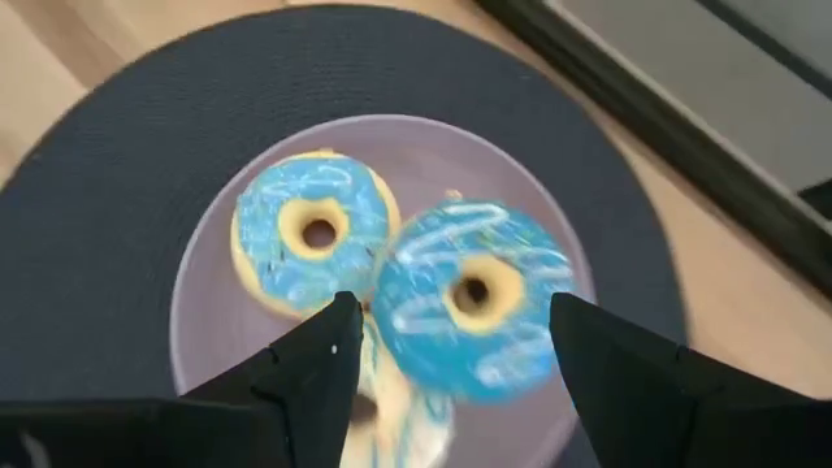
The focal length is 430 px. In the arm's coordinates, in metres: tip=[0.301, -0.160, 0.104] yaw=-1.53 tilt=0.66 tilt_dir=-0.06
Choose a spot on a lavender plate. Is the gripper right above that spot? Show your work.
Lavender plate: at (208, 281)
Where the gripper would land: (433, 326)
Error right in the image ≈ -0.102 m
Error up in the image ≈ 0.024 m
Image right, in the arm's axes = (cos(yaw), sin(yaw)) = (cos(-1.53), sin(-1.53)) = (0.041, -0.999)
Image up, in the arm's axes = (-sin(yaw), cos(yaw)) = (0.999, 0.041)
Move = error right × image right + error up × image up = -0.102 × (0.041, -0.999) + 0.024 × (0.999, 0.041) = (0.020, 0.103) m
Target = tip + move = (0.301, -0.160) + (0.020, 0.103) = (0.321, -0.057) m
Length of the move = √(0.020² + 0.103²) = 0.105 m
Lined up (within 0.02 m)? 0.105 ≥ 0.02, so no
